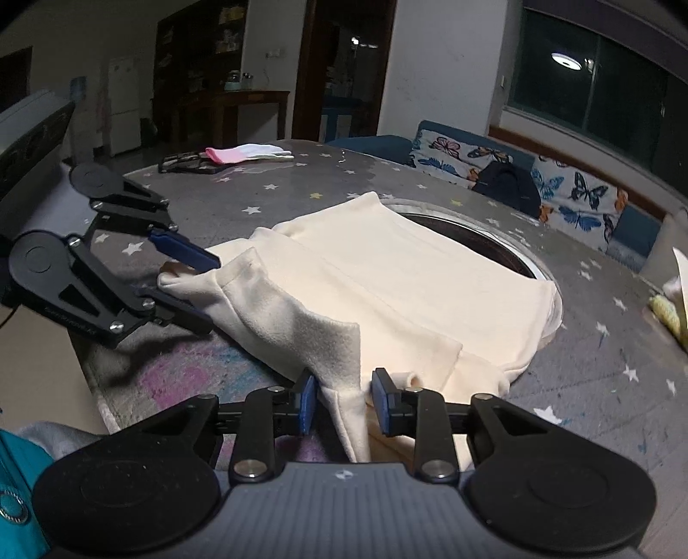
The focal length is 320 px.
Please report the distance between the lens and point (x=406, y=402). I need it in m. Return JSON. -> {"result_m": 0.101}
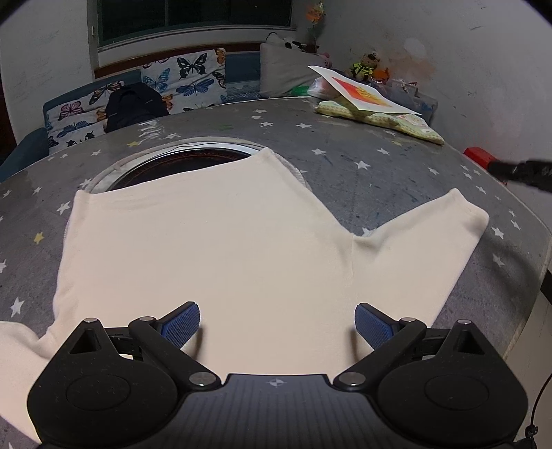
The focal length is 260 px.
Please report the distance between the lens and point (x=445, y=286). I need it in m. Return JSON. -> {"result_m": 0.202}
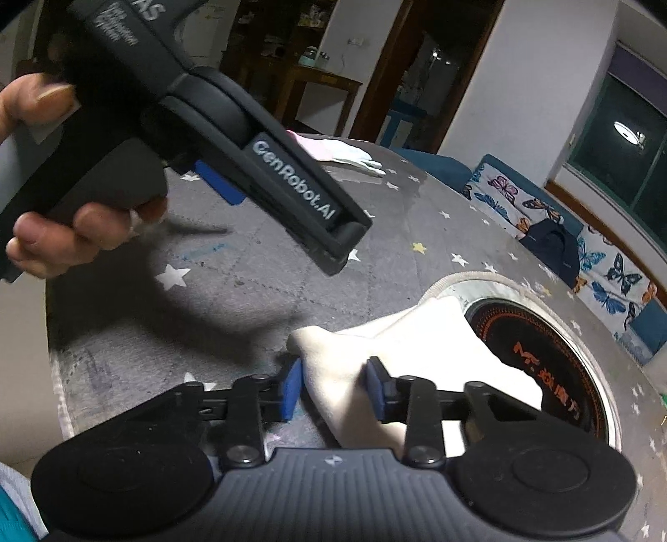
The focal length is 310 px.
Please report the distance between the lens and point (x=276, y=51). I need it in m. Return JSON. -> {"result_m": 2.895}
